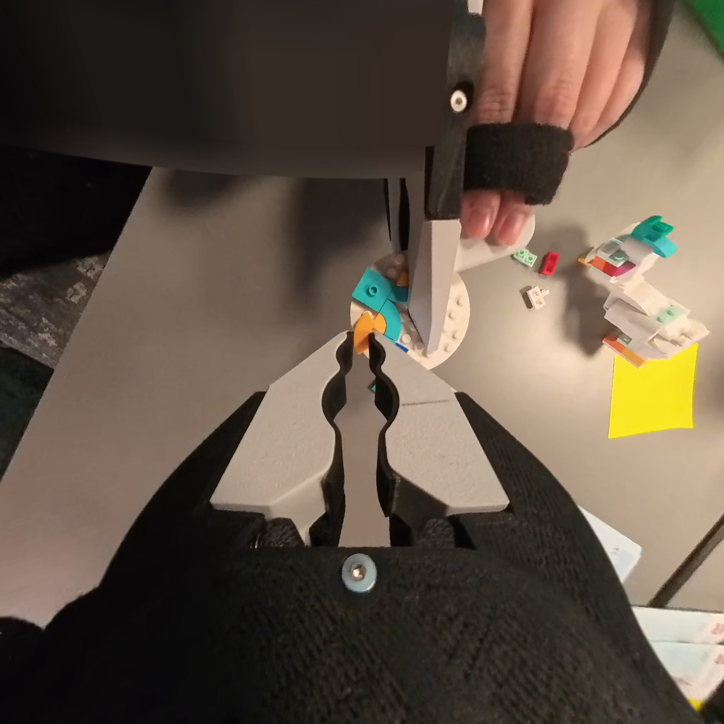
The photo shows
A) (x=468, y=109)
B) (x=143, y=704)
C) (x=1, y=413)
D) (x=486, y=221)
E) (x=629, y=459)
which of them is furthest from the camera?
(x=1, y=413)

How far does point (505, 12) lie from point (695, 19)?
0.773 ft

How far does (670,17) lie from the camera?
0.366 ft

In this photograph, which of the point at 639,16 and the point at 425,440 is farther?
the point at 639,16

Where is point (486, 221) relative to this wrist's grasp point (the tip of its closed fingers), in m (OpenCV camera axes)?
(0.053, -0.046, -0.024)

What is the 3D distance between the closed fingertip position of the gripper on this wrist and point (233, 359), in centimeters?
11.4

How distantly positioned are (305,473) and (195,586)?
0.091 feet

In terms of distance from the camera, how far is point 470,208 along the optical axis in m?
0.13

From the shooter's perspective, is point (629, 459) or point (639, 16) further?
point (629, 459)

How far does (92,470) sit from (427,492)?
26.9 cm

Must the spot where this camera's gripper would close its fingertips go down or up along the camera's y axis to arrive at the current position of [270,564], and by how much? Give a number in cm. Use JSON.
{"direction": "down", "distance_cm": 4.8}

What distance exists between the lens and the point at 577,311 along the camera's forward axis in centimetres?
24.3

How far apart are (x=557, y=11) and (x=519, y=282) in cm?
15.3

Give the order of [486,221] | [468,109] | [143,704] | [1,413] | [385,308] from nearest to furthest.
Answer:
[143,704]
[468,109]
[486,221]
[385,308]
[1,413]

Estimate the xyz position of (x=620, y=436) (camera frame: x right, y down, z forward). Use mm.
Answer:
(232, 67, 273)

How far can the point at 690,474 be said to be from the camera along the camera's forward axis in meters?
0.29

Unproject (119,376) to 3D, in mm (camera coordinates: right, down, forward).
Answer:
(-169, 10, 212)

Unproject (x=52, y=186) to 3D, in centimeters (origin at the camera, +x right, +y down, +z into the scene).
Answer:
(-21.2, -12.0, 20.8)

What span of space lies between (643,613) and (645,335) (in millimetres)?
311

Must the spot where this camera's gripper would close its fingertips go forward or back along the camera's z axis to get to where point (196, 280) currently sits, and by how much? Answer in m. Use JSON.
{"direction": "forward", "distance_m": 0.053}

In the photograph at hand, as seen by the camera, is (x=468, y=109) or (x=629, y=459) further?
(x=629, y=459)

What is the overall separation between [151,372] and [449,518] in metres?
0.23

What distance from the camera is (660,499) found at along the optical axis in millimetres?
293

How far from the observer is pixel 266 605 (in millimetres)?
46

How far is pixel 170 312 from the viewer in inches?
8.19

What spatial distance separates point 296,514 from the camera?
0.07 meters

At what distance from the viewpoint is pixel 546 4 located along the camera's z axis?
0.10m
